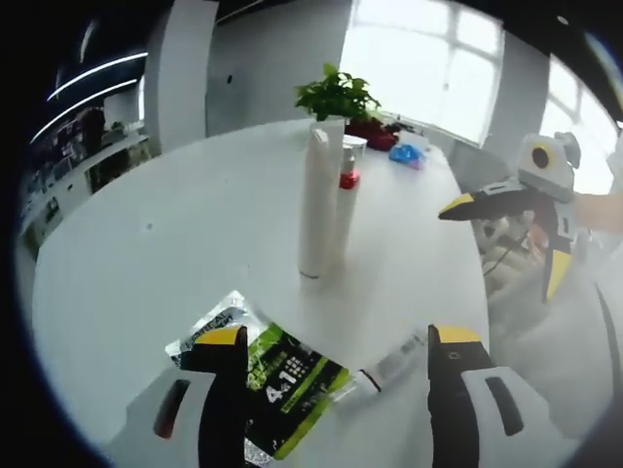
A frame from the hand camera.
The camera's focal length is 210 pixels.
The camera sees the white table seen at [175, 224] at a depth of 300 millimetres.
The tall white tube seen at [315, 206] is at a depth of 163 millimetres.
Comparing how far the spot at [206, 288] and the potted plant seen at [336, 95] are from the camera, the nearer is the spot at [206, 288].
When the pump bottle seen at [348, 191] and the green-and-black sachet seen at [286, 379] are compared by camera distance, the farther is the pump bottle.
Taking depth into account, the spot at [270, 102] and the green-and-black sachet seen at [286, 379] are 2854 millimetres apart.
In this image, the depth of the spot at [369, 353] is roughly 193 millimetres.
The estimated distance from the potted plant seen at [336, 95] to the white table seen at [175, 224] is 805 millimetres.
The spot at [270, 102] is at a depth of 2149 millimetres.
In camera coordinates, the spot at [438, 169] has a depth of 832 millimetres.
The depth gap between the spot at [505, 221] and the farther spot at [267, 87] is 1096 millimetres.
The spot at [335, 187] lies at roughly 171 millimetres from the camera.
